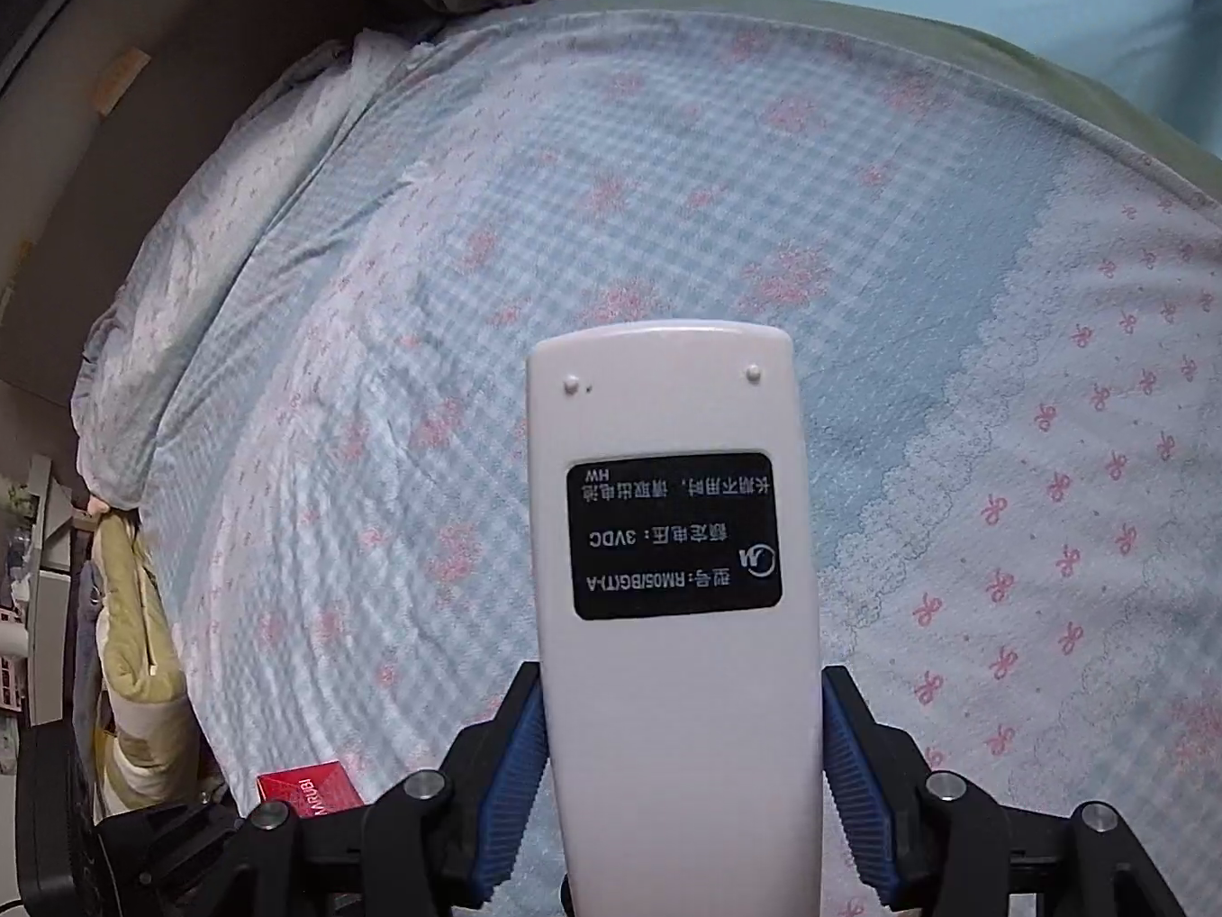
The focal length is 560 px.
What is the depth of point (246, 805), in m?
0.403
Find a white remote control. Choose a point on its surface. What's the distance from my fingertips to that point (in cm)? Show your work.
Where the fingertips would meet: pixel (686, 688), depth ≈ 12.9 cm
White remote control: pixel (672, 643), depth ≈ 9.8 cm
Ahead = object depth − fingertip depth = 9.8 − 12.9 = -3.1 cm
Right of the fingertips ≈ -0.3 cm
Down from the fingertips ≈ -1.7 cm
Straight-line distance = √(ahead² + right² + down²) = √((-3.1)² + (-0.3)² + (-1.7)²) = 3.5 cm
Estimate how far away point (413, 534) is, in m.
0.393
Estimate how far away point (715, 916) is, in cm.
9.5
